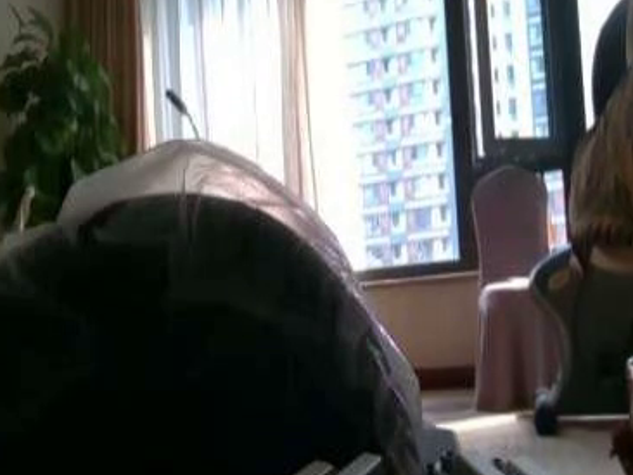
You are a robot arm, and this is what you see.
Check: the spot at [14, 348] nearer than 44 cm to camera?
Yes.

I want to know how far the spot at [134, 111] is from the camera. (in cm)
Approximately 367.0 cm.

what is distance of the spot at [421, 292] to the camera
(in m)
Approximately 3.112 m.

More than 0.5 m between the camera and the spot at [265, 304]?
No.

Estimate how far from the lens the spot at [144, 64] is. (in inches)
Approximately 145.7 in.

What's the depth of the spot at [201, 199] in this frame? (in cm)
Approximately 21.3 cm.

